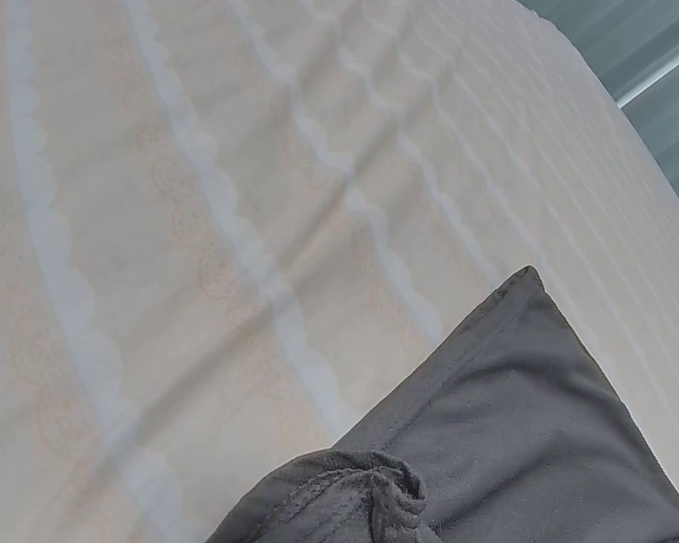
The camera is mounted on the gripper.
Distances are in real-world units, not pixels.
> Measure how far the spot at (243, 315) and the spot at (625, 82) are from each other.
64.3 inches
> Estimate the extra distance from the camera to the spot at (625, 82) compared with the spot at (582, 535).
40.4 inches
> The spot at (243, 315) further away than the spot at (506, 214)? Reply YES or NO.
NO
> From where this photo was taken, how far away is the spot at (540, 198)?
14.2 inches
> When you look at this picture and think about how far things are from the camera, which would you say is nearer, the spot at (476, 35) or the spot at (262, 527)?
The spot at (262, 527)
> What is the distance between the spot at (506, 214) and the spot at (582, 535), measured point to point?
9.8 inches
